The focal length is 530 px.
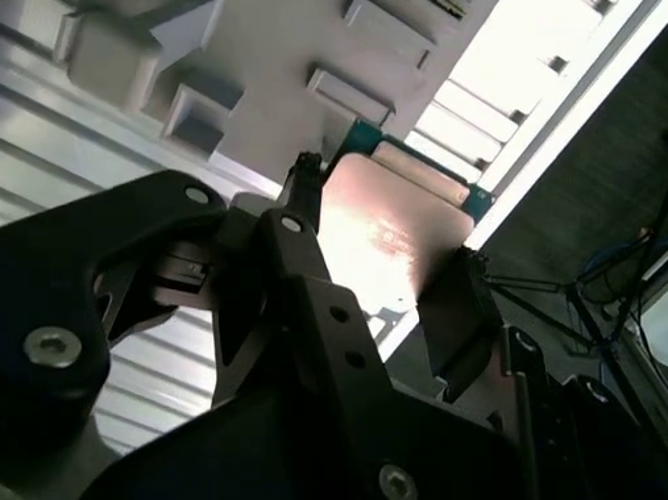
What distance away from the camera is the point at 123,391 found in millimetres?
505

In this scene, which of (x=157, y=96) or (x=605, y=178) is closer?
(x=157, y=96)

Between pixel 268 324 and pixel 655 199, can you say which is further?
pixel 655 199

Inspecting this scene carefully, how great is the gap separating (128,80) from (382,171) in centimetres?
12.4

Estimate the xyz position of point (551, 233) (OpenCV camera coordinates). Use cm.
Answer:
(56.7, -4.3, 135.3)

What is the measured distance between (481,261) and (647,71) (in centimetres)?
124.7

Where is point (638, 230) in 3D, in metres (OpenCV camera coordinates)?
(0.792, -0.050, 1.340)

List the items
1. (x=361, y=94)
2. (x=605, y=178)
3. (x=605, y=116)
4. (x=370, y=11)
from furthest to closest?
(x=605, y=178) > (x=605, y=116) > (x=361, y=94) > (x=370, y=11)

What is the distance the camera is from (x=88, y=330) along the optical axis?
0.068m

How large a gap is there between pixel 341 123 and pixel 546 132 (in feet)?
0.460

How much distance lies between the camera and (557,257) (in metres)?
1.388

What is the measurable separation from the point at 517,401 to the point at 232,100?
11.01 inches

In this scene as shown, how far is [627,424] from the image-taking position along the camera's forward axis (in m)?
0.103

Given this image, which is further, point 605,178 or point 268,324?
point 605,178

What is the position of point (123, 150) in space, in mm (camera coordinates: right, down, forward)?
(-151, -71, 377)

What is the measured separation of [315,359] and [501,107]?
31.8 centimetres

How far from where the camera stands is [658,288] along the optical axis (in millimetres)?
1254

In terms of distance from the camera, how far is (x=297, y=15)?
12.58 inches

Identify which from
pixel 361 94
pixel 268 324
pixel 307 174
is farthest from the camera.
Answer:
pixel 361 94

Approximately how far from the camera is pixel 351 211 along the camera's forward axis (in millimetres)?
141

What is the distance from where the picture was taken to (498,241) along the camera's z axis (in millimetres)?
1368

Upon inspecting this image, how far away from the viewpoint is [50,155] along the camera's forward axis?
38.1 centimetres

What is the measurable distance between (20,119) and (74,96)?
1.77 inches
